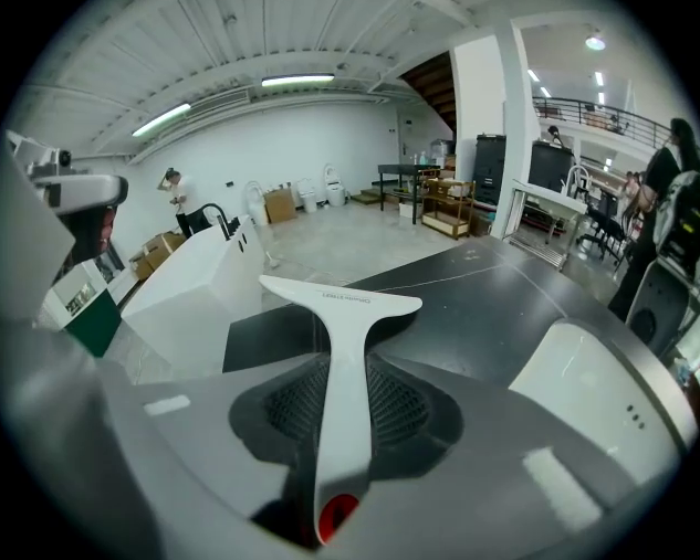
Compute the depth of the spot at pixel (478, 228) in camera coordinates.
Answer: Roughly 1.84 m
Pick the nearer of the spot at pixel (278, 127) and the spot at pixel (270, 273).
Answer: The spot at pixel (270, 273)
What depth does the camera see the spot at pixel (414, 241) at?
Answer: Roughly 1.97 m
In this image, is the spot at pixel (486, 209) over 0.7 m away from the camera?
Answer: Yes
